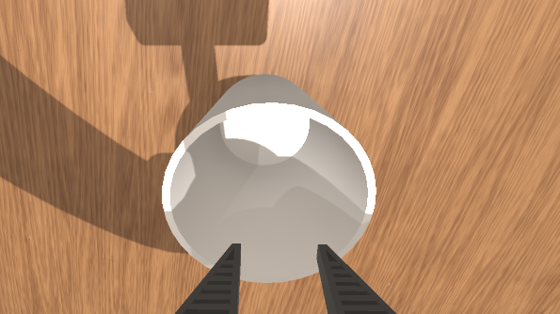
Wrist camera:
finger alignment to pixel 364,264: Right 2.8 in, down 3.9 in.
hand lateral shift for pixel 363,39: Right 1.9 in.
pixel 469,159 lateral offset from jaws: Right 4.9 in.
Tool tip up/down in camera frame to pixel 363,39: Up.
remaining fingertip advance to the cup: 3.3 in.
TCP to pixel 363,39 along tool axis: 4.0 in.
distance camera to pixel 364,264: 11.0 in.
